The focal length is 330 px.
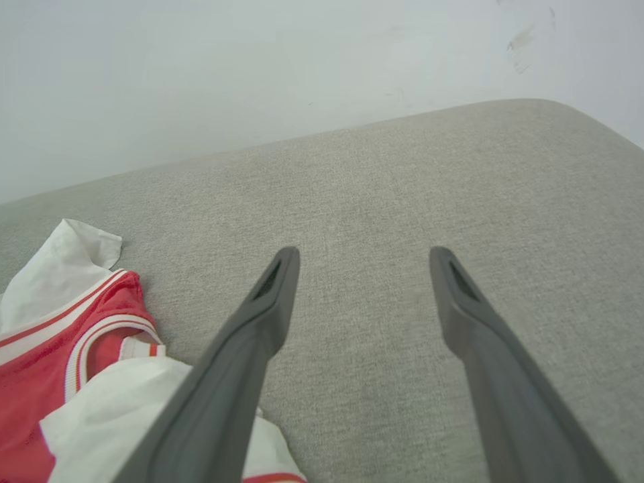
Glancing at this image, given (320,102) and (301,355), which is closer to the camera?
(301,355)

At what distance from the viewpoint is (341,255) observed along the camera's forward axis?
0.24 meters

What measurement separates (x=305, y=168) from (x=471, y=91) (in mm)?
402

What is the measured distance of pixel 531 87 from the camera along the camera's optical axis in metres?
0.55

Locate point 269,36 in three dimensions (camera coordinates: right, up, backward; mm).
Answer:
(-80, 314, -505)

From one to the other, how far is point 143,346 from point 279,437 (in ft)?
0.29

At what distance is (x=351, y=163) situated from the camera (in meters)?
0.34

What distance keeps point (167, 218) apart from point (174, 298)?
0.358 feet

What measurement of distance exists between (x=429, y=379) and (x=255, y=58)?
1.756 feet

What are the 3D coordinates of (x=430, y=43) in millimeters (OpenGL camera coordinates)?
(174, 322, -507)

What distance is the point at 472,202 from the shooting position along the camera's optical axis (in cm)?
25.4

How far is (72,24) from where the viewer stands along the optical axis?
19.49 inches

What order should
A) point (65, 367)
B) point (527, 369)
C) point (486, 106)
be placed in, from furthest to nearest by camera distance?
point (486, 106) → point (65, 367) → point (527, 369)

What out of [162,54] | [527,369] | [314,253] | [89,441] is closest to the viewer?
[527,369]

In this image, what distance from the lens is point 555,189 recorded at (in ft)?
0.82

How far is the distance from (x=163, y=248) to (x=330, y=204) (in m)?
0.14

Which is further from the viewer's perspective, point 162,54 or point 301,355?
point 162,54

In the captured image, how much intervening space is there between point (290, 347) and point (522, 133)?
1.034 feet

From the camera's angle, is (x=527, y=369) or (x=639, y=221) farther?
(x=639, y=221)

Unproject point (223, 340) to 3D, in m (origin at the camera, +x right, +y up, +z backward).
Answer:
(-0.021, -0.022, -0.075)

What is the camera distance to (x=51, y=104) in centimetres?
57.3

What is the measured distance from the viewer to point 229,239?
28.0cm

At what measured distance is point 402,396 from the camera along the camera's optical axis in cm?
16.4
